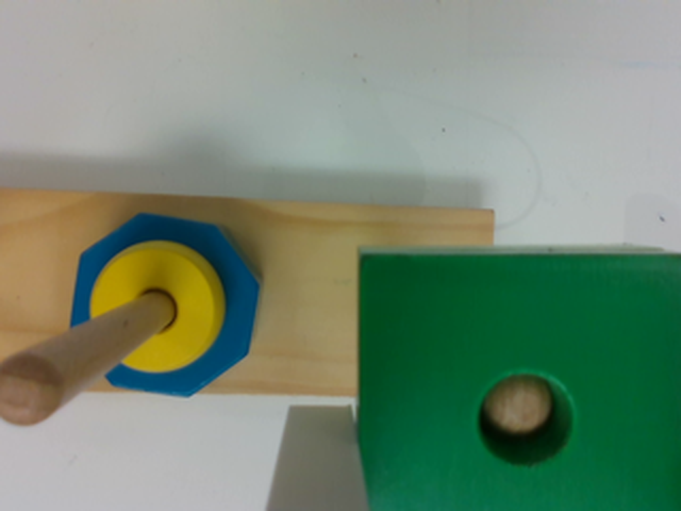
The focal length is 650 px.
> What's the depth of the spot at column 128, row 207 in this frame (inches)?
11.1 inches
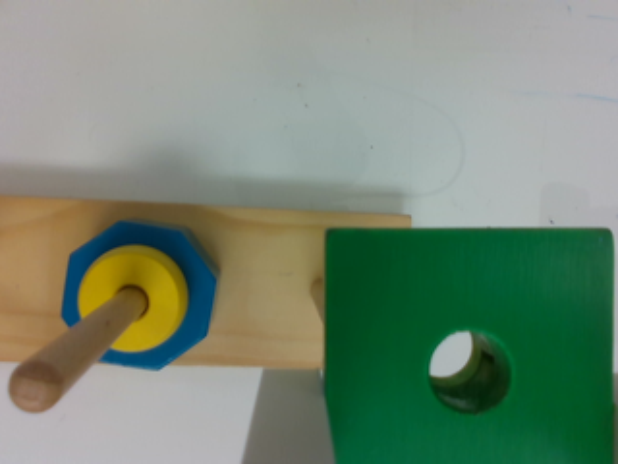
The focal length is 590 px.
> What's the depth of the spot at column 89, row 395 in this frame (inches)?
13.2 inches
